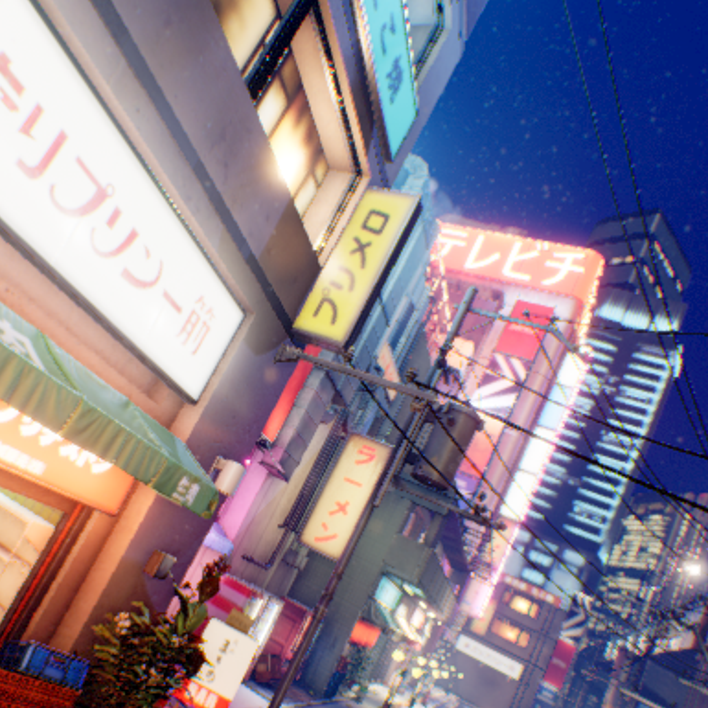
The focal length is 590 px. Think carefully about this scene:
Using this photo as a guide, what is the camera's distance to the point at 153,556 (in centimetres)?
669

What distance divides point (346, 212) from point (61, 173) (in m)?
5.05

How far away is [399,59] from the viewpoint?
8868 mm

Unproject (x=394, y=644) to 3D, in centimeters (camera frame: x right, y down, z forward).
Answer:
(201, 1471, 2866)

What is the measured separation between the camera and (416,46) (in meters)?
10.4

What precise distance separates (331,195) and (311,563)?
13.1 m

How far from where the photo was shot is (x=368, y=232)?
8.87 meters

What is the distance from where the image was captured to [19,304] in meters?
4.59

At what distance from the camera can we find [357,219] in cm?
904

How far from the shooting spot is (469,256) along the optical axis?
4884 centimetres

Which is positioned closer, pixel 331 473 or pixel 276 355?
pixel 276 355

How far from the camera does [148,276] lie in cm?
566

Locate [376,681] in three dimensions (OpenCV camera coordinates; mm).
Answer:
(1042, 15515, 26520)

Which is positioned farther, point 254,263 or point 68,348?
point 254,263

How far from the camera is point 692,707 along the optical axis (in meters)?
26.1

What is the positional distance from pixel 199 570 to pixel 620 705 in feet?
146

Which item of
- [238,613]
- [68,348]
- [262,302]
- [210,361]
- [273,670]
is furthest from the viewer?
[273,670]

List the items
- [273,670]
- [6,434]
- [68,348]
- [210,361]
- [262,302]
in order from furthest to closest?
1. [273,670]
2. [262,302]
3. [210,361]
4. [68,348]
5. [6,434]

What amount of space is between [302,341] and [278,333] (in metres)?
0.53

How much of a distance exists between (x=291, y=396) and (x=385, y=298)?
158 inches

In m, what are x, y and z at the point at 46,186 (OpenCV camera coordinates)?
(-2.37, -1.28, 4.42)

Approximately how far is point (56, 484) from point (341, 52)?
595cm

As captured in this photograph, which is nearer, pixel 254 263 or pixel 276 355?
pixel 254 263
